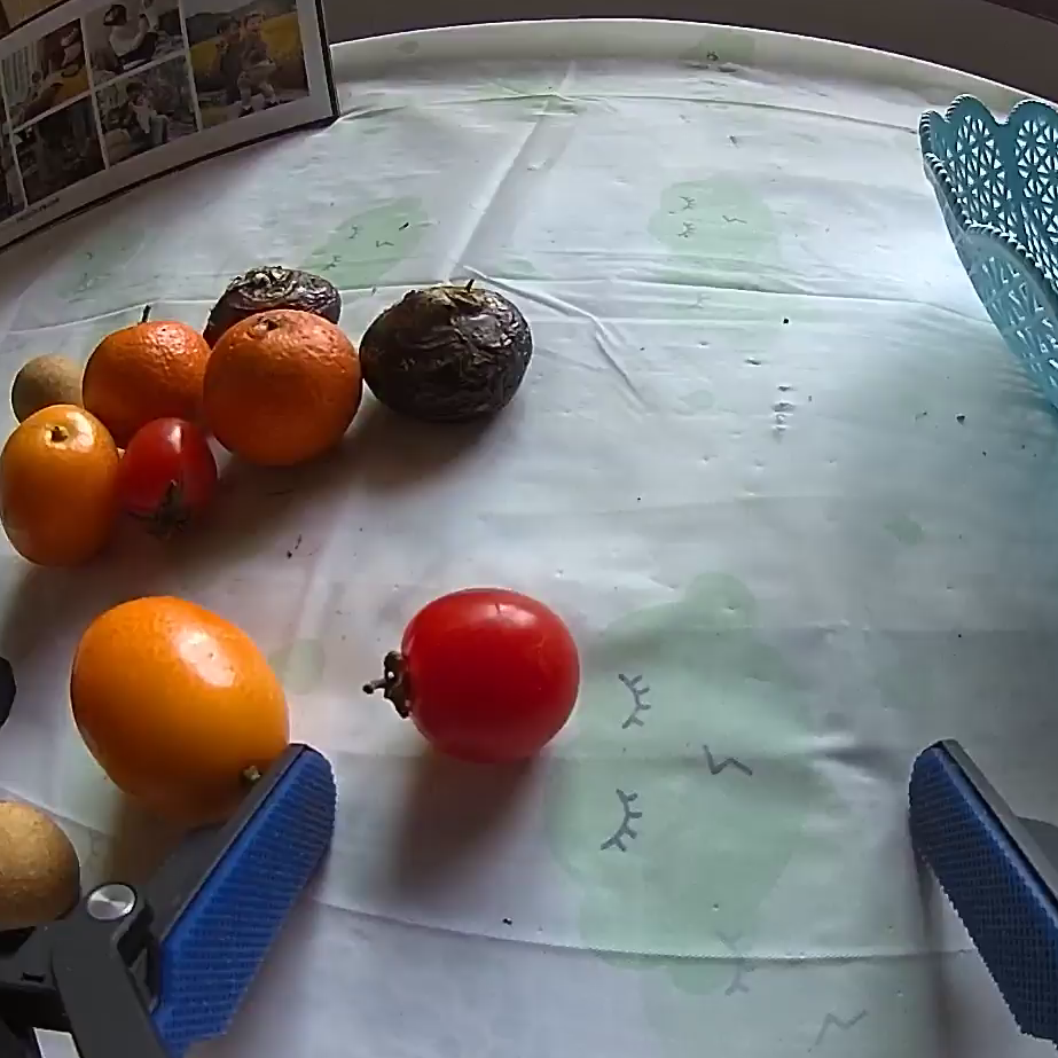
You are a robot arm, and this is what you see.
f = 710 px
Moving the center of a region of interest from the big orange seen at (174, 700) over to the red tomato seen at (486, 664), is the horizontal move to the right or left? right
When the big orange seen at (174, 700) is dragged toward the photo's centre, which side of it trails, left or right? left
